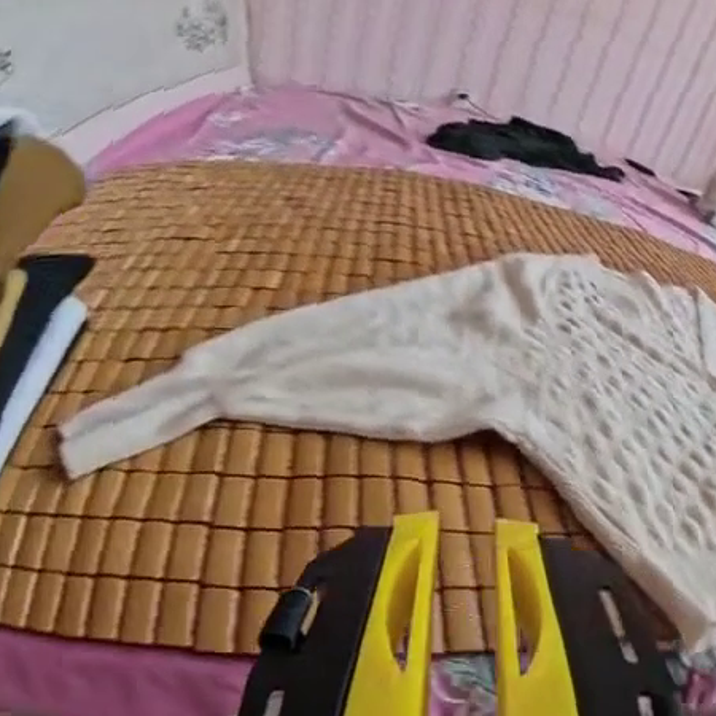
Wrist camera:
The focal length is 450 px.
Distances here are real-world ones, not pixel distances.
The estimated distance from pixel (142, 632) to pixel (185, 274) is 0.398 metres.
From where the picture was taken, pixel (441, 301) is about 0.484 metres away.
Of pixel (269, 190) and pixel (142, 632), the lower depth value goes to pixel (142, 632).
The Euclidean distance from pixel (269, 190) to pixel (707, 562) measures 0.783 metres.
